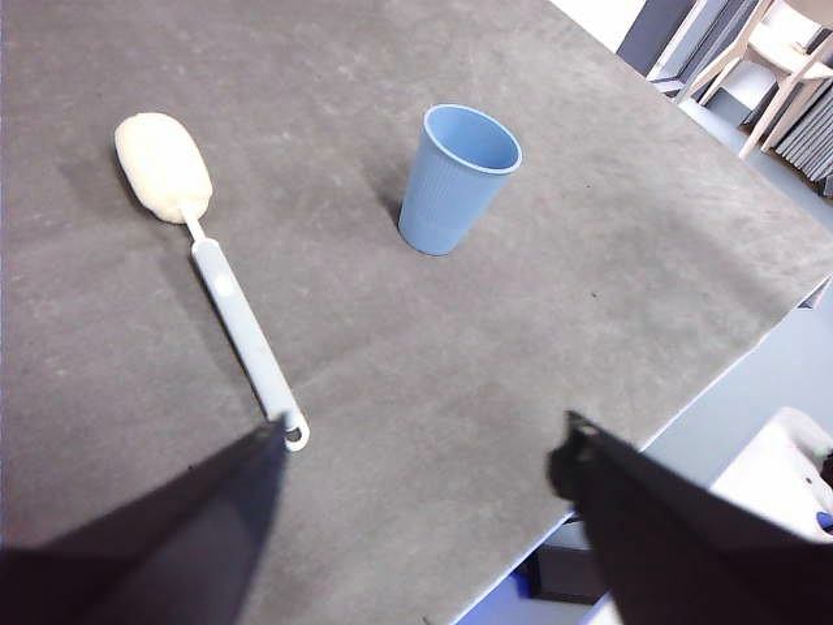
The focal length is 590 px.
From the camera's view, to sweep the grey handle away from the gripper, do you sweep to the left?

Yes

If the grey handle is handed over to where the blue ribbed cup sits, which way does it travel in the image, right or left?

Right

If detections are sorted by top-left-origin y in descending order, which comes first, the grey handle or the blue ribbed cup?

The grey handle

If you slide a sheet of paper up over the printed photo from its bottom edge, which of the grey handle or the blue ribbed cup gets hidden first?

The grey handle

